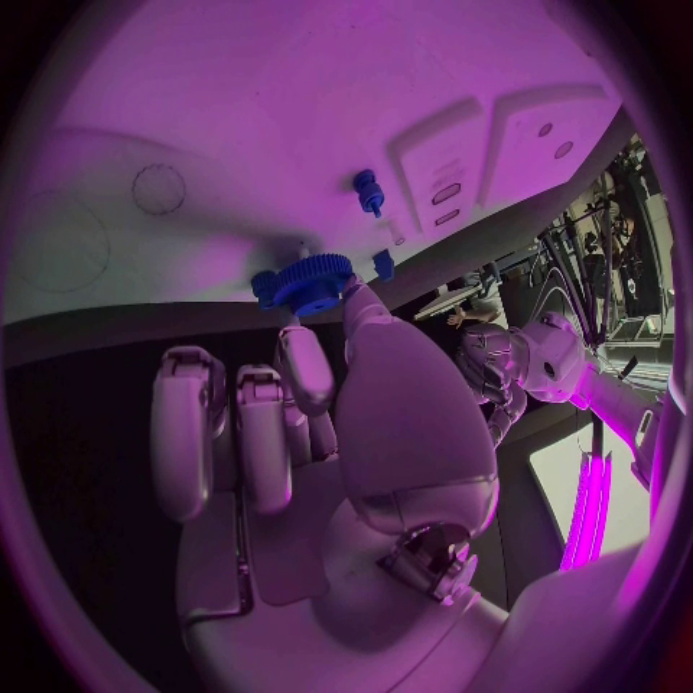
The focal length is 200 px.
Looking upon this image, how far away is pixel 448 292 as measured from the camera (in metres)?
1.384

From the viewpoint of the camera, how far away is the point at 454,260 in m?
0.328

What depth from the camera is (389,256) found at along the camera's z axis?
188mm

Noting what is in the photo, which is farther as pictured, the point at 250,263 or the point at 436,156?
the point at 250,263

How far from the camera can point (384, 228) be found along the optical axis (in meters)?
0.152

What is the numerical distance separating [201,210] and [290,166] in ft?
0.147

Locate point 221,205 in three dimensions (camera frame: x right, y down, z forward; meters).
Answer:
(-0.056, -0.053, 0.073)

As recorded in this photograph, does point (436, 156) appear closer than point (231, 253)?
Yes

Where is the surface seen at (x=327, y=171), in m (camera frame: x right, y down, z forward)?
(-0.007, -0.069, 0.082)

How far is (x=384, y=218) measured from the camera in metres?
0.138

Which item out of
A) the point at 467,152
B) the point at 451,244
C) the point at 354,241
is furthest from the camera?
the point at 451,244

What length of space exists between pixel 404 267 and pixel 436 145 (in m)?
0.217

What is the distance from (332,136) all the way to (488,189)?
0.137 m

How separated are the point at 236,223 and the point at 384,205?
0.097 metres

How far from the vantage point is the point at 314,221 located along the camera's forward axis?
0.115 metres

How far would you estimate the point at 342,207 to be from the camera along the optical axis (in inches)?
4.39

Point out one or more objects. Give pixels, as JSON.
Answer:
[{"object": "board", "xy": [217, 132]}, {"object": "gear", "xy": [306, 282]}]

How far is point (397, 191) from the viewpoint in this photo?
0.111m
